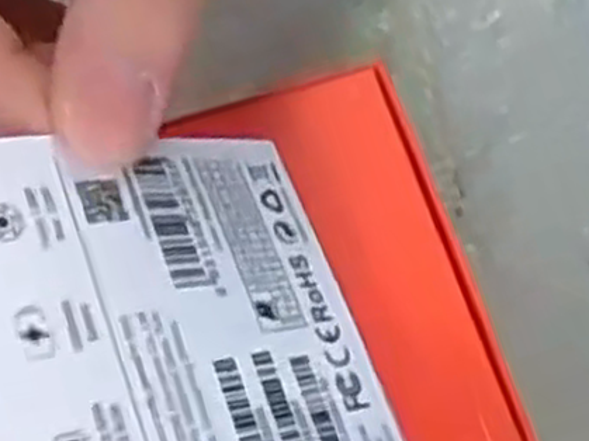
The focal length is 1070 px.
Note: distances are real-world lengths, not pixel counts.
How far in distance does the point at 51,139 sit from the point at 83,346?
35 millimetres

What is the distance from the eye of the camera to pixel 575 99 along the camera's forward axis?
11.52 inches

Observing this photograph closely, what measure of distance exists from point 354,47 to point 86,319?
0.168 meters

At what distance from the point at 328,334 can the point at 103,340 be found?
0.041 metres

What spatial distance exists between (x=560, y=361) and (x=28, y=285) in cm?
15.6

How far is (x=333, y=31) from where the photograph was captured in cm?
30.3

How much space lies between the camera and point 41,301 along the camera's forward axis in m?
0.153

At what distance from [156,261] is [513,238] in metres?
0.135

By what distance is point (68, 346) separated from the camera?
0.151 m

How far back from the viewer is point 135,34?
0.168 metres

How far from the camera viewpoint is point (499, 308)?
0.883 ft

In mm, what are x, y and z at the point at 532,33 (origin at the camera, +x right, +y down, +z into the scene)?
(67, -53, 305)

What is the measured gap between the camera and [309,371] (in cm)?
17.1

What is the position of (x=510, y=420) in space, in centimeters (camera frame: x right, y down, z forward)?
(4.1, 3.8, 20.0)

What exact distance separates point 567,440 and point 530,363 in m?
0.021

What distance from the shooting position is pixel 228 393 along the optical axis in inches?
6.32

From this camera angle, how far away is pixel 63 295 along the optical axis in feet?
0.507

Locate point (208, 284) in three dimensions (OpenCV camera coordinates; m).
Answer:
(-0.014, 0.010, 0.169)

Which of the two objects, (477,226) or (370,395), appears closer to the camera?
(370,395)
